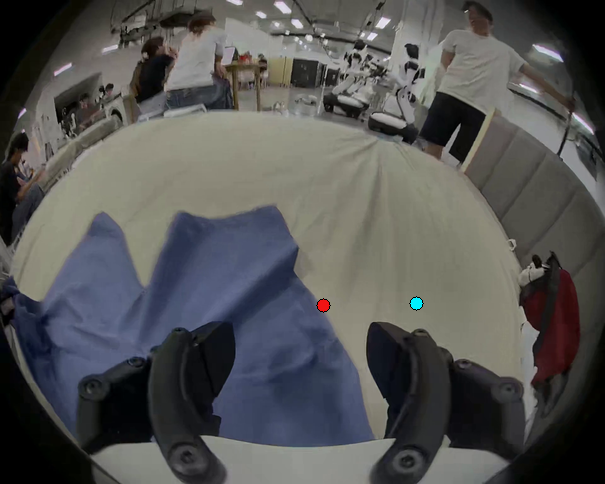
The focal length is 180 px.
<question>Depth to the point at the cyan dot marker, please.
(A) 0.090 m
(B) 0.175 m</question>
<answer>(B)</answer>
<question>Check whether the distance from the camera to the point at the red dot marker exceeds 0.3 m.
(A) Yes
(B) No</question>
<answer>(B)</answer>
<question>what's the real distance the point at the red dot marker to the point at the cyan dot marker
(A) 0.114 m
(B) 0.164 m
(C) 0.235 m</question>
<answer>(A)</answer>
